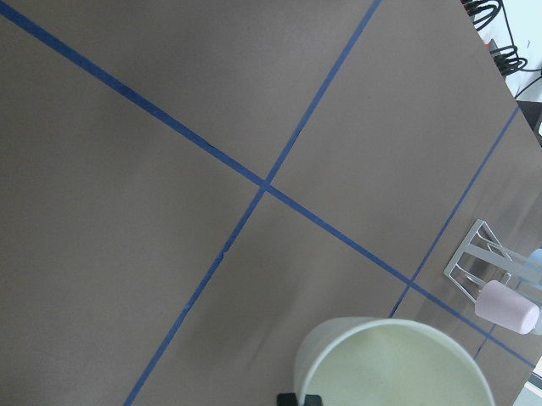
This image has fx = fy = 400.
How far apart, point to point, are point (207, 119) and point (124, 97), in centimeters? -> Around 9.2 centimeters.
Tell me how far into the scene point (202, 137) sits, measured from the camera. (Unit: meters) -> Around 0.453 meters.
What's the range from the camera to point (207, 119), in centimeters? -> Roughly 45.0 centimeters.
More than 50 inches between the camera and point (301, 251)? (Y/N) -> N.
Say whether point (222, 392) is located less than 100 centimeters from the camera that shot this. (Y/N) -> Y.
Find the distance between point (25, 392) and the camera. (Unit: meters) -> It's 0.430 meters away.
